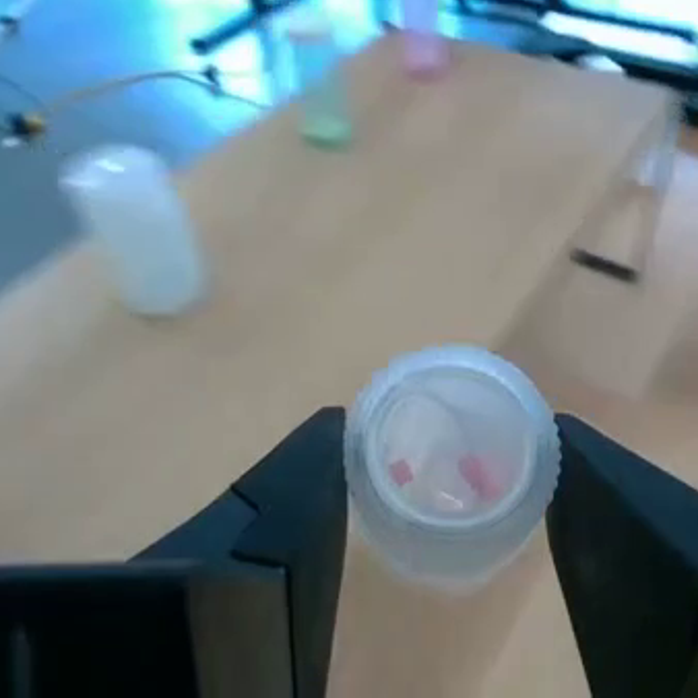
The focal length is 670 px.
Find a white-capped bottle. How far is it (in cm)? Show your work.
Pixel: (449, 461)
Edge pixels: (441, 583), (461, 348)
Apparent size = √((461 − 441)² + (583 − 348)²) = 236 px
Real size ≈ 3.6 cm
Distance = focal length × real size / apparent size = 670 × 3.6 / 236 = 10.2 cm
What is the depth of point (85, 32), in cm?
275.8
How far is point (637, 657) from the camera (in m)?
0.072
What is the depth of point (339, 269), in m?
0.284
